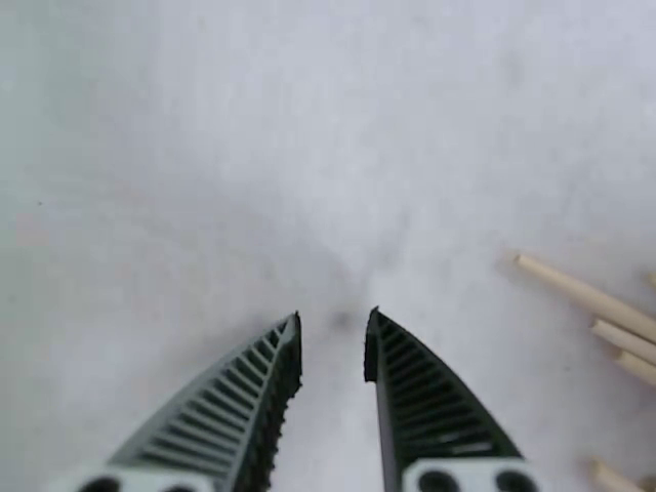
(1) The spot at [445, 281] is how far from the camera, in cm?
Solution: It's 12.8 cm away.
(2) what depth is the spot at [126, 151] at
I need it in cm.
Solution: It's roughly 13.1 cm from the lens.
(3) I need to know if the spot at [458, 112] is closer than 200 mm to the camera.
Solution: yes
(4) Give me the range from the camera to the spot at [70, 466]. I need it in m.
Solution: Around 0.139 m.
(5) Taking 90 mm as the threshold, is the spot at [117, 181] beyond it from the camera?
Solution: yes
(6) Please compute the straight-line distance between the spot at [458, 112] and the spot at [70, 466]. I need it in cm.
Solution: It's about 15.3 cm.
